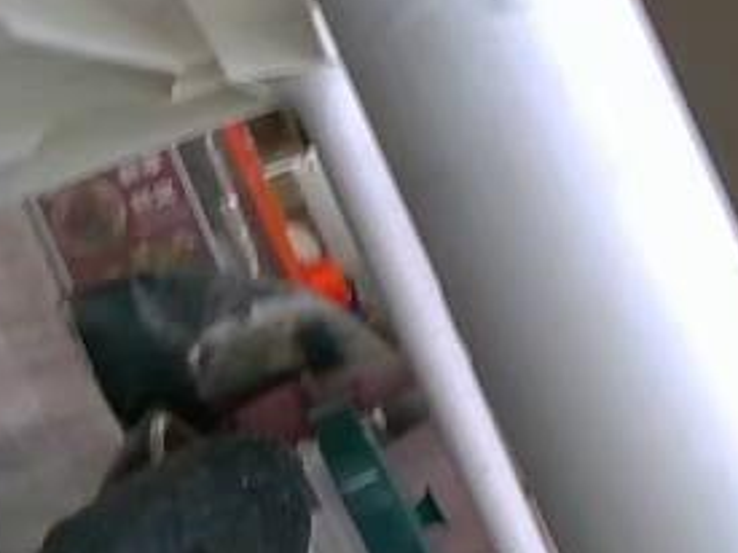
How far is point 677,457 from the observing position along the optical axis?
0.09 metres

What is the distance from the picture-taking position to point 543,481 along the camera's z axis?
0.09 metres

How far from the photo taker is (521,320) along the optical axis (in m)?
0.09

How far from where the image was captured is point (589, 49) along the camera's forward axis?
85 millimetres

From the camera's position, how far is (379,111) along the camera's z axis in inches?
3.61

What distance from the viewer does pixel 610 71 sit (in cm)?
8.6

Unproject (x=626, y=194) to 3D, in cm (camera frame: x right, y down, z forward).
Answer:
(2.1, -0.7, 8.5)

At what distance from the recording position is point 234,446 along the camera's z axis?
0.297ft

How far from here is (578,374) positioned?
8.7 cm

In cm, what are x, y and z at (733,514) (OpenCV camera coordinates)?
(2.9, 1.9, 8.5)

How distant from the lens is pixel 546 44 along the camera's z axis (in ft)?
0.28

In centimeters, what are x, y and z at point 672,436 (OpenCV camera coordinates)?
(2.4, 1.3, 8.5)
